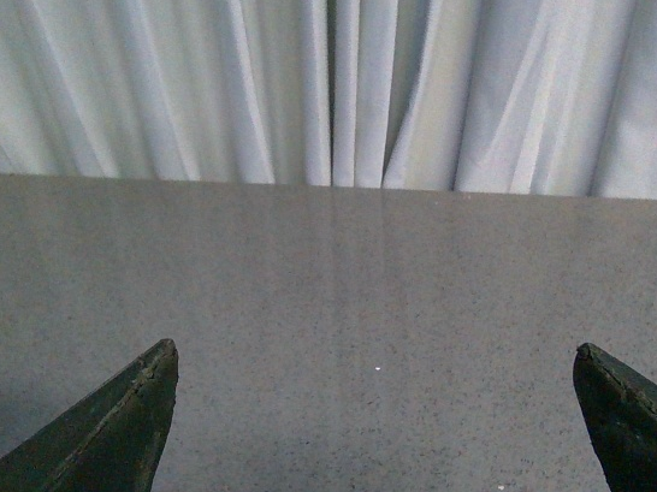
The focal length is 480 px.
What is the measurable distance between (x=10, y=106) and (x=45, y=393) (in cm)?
54.2

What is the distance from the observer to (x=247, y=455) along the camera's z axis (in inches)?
13.00

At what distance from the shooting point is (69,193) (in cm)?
71.9

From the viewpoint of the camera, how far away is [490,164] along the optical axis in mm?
619

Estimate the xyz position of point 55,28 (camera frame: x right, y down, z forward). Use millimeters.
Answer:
(-362, -289, 639)

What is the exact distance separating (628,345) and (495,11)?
369mm

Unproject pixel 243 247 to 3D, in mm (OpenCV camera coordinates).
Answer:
(-100, 2, 569)

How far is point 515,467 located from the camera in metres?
0.314

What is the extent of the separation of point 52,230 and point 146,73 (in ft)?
0.793

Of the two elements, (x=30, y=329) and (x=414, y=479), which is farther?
(x=30, y=329)

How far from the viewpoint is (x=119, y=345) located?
1.416ft

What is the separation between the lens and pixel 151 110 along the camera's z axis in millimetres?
684

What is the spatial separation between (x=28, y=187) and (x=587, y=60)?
2.618 feet

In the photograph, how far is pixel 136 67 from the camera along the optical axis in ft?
2.140

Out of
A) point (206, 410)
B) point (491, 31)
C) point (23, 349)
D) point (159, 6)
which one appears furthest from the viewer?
point (159, 6)

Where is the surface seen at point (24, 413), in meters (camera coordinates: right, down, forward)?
(-0.236, 0.130, 0.372)

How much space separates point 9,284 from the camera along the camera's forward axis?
519 mm

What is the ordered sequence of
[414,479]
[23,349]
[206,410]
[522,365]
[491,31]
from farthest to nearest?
1. [491,31]
2. [23,349]
3. [522,365]
4. [206,410]
5. [414,479]

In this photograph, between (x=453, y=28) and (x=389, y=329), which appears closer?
(x=389, y=329)

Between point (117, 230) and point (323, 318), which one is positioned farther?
point (117, 230)

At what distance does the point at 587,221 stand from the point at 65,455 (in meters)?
0.633

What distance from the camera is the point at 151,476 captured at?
89mm

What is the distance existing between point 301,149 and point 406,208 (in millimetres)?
175
